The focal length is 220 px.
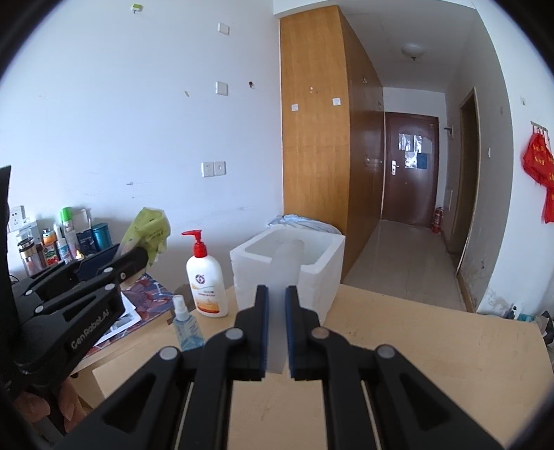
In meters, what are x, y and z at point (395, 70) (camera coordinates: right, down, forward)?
(1.740, -2.319, 2.227)

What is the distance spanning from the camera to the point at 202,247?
0.398 metres

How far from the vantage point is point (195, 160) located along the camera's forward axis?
1.105 metres

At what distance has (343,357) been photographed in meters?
0.060

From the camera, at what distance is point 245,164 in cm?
143.8

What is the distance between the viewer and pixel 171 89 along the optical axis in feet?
2.824

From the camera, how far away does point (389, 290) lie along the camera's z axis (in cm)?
167.7

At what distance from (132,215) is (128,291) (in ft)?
1.616

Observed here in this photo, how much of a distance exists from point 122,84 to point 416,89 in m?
4.190

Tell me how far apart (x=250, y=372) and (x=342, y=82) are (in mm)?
1778

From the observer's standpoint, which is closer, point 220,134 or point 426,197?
point 220,134

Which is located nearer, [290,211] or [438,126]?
[290,211]

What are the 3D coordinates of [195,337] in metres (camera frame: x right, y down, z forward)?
(-0.140, 0.190, 0.315)

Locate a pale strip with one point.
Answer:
(284, 275)

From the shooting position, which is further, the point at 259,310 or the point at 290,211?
the point at 290,211

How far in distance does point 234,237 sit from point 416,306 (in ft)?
4.041

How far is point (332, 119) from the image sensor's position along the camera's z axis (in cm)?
147.1

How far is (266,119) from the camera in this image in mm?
1534
